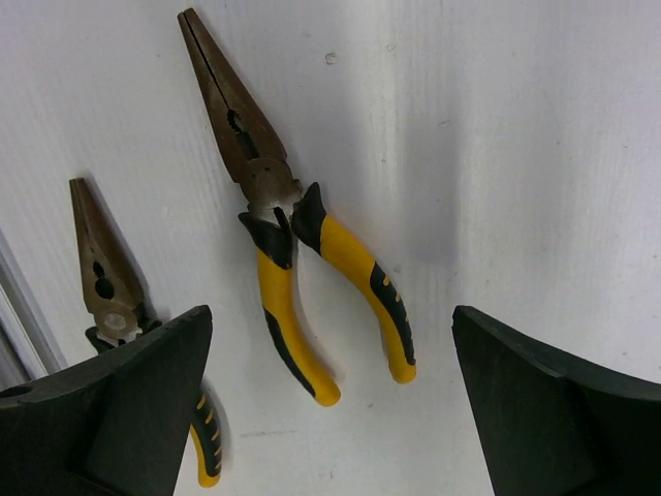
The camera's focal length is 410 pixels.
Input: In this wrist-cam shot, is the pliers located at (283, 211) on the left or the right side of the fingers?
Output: left
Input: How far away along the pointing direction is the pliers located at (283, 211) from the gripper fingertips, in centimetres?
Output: 2.9
